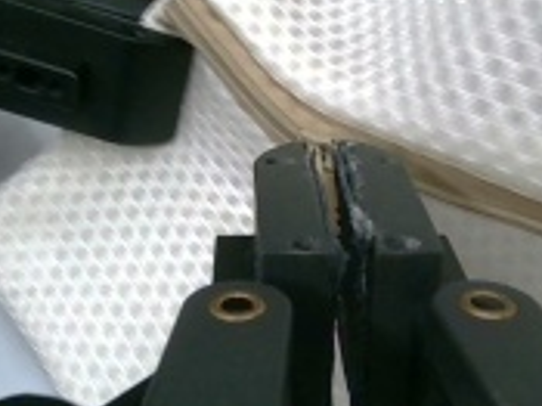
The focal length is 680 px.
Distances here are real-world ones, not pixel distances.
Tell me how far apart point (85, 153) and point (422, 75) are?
7.1 cm

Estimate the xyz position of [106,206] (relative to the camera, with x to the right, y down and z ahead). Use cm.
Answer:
(-3.4, 0.1, 14.2)

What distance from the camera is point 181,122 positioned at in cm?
13.8

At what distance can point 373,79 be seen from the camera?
0.415 feet

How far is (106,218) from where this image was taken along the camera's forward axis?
0.142 meters

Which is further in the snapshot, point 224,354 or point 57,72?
point 57,72

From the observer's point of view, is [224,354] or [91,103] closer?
[224,354]

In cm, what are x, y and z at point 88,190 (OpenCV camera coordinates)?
(-3.8, -0.3, 14.3)

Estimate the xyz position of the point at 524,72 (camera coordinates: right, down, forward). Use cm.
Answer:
(4.4, -2.2, 11.4)

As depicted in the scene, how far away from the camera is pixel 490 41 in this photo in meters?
0.118

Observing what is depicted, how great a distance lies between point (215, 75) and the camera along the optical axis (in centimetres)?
13.0

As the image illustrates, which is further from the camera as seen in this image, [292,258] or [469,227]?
[469,227]

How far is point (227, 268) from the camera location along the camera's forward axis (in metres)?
0.089

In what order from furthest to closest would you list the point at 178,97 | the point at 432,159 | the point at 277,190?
the point at 178,97 → the point at 432,159 → the point at 277,190

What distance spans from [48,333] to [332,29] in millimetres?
85

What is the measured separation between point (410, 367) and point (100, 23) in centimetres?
8.5

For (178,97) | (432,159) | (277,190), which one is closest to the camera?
(277,190)

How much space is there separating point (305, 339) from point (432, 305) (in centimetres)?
1.6

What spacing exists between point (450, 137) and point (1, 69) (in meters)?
0.083

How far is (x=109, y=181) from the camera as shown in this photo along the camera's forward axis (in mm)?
142

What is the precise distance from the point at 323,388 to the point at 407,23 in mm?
77

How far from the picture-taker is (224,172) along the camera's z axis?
136 mm

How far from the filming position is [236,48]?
0.126 meters
